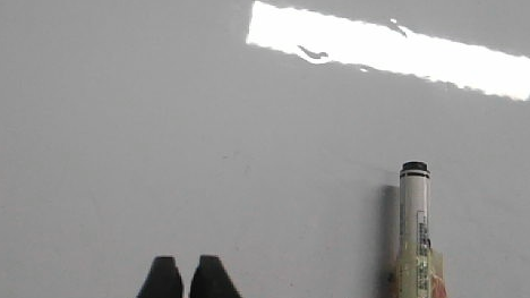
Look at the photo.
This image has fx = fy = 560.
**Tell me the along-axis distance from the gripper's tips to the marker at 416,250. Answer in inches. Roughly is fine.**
6

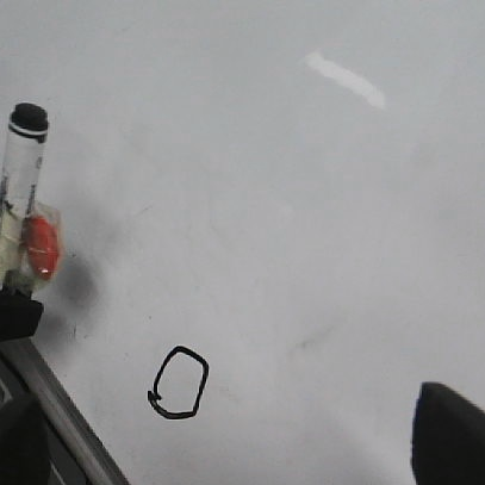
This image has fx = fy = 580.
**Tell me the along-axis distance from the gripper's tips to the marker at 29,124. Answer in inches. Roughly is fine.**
6

